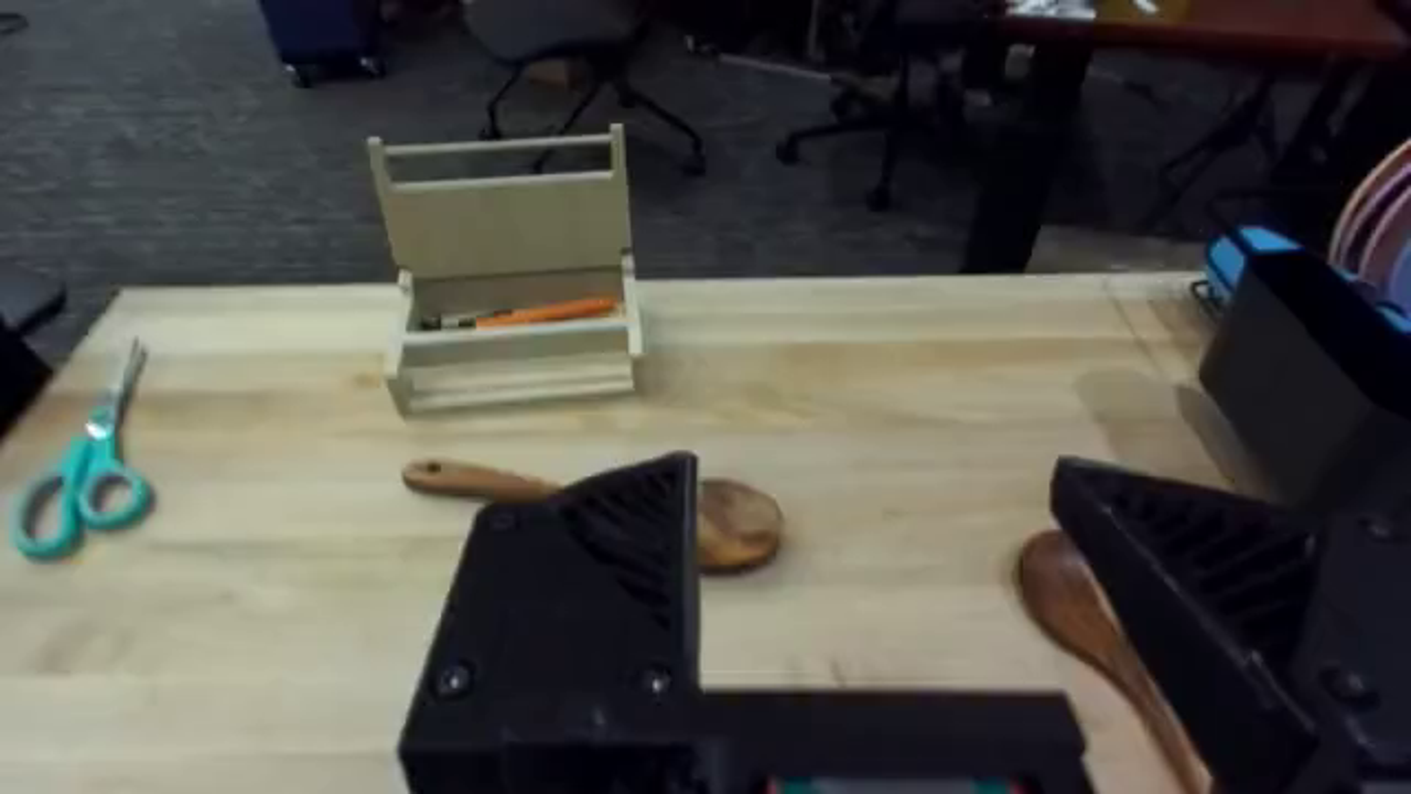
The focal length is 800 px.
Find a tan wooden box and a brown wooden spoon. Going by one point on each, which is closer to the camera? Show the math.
Tan wooden box: pixel (508, 241), depth ≈ 64.8 cm
Brown wooden spoon: pixel (737, 510), depth ≈ 49.3 cm
Compare the depths: 49.3 < 64.8
Closer: brown wooden spoon
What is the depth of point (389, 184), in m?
0.61
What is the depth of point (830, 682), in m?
0.43
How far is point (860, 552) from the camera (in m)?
0.49
